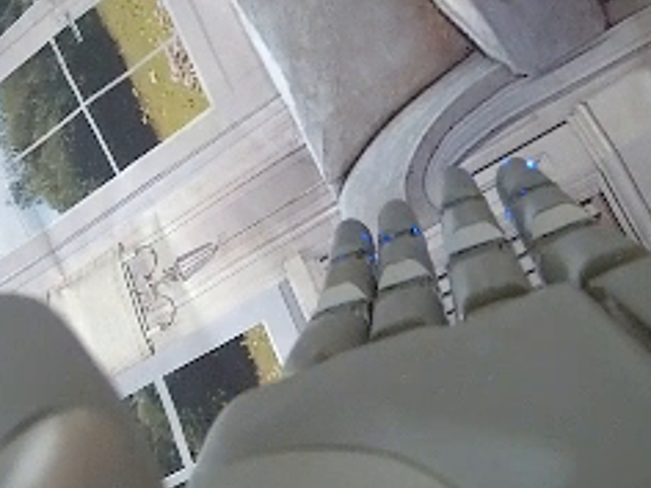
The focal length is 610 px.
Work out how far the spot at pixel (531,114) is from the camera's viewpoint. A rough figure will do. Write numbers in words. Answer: Forty-nine centimetres
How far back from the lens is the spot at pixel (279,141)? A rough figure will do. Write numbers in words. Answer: Fifty-six centimetres
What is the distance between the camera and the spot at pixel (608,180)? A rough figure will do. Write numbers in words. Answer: Forty-nine centimetres
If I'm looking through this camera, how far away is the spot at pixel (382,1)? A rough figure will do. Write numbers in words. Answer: Fifty-one centimetres
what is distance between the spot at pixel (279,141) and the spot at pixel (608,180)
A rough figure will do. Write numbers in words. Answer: Twenty-eight centimetres
